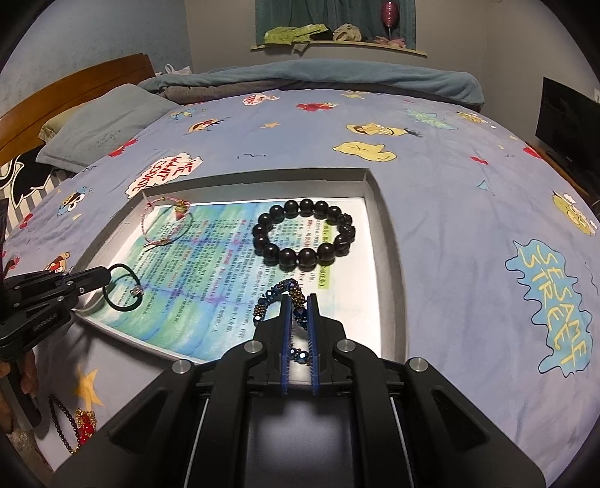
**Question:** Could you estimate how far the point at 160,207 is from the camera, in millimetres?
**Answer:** 275 millimetres

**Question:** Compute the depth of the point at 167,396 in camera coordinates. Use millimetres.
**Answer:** 50 millimetres

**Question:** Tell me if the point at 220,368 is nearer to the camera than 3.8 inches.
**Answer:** Yes

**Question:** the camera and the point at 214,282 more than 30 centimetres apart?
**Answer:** No

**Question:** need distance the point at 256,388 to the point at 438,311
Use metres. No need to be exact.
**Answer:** 0.13 metres

